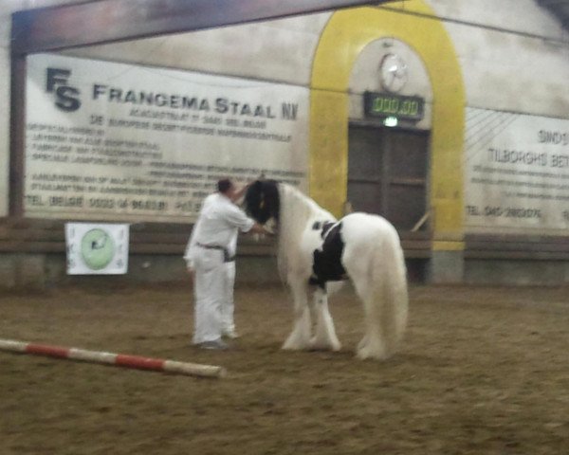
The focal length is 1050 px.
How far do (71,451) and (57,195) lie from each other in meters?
12.6

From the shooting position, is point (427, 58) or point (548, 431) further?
point (427, 58)

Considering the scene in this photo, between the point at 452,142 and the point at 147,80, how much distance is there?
7694mm

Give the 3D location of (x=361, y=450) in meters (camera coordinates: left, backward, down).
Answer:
(-0.42, -5.68, 1.21)

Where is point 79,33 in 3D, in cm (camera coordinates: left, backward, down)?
(330, -1678, -311)

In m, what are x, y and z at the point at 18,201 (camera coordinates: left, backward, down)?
(4.45, -17.48, -0.44)

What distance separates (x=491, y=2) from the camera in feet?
79.0

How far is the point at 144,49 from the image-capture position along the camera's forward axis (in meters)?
18.8

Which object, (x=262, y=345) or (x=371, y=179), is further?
(x=371, y=179)

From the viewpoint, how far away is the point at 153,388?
7.70m

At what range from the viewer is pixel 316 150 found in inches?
828

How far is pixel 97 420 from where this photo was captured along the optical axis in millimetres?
6512

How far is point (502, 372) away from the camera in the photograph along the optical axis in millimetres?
8938

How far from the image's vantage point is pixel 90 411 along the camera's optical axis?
22.3 feet

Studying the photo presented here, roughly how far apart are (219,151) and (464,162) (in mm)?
6447

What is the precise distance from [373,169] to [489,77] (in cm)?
400

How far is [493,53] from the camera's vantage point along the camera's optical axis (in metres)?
24.1

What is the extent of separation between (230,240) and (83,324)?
10.4 feet

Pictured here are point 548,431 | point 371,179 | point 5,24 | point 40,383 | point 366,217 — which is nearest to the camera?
point 548,431

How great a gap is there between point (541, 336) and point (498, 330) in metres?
0.70

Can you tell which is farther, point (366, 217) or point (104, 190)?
point (104, 190)

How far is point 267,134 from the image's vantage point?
802 inches

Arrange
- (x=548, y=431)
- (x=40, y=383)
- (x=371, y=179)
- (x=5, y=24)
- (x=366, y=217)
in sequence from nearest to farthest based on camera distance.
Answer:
1. (x=548, y=431)
2. (x=40, y=383)
3. (x=366, y=217)
4. (x=5, y=24)
5. (x=371, y=179)
